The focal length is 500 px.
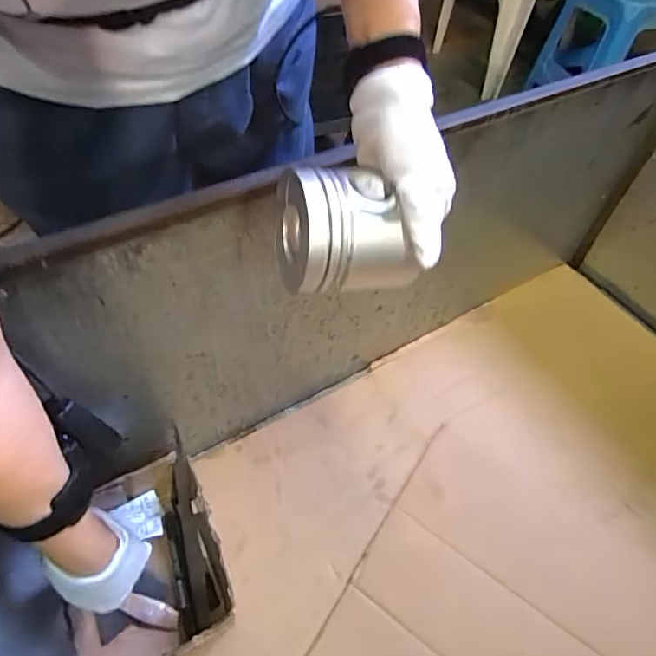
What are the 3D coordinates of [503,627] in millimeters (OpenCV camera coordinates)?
(216, 367, 689)

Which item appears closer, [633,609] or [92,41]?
[92,41]

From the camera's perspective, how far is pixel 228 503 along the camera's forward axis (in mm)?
728

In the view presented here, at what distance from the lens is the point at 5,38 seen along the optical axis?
0.33 metres

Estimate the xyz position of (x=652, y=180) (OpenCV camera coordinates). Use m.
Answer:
(0.547, -0.258, 0.838)

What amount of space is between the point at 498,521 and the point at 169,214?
62.5 centimetres

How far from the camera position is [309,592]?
0.69 m

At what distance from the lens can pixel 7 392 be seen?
304 millimetres

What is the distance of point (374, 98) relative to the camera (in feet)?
1.09

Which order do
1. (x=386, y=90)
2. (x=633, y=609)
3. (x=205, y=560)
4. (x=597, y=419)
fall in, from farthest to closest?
(x=597, y=419), (x=633, y=609), (x=205, y=560), (x=386, y=90)

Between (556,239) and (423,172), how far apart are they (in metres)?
0.73

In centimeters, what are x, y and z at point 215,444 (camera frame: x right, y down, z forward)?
(-17.4, 16.6, 76.9)

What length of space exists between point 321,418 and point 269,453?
0.10 meters

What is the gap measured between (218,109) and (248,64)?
0.05m

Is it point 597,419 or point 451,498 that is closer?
point 451,498

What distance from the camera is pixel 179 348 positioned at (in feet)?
1.82

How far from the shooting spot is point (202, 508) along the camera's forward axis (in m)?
0.64

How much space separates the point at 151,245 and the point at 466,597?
0.60 meters

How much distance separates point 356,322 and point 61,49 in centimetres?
49.7

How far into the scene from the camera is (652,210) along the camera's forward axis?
0.85m

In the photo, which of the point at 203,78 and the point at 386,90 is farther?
the point at 203,78

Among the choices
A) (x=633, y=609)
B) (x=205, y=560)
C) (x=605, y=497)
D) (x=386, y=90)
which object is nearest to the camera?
(x=386, y=90)

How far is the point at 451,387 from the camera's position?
87.3 cm
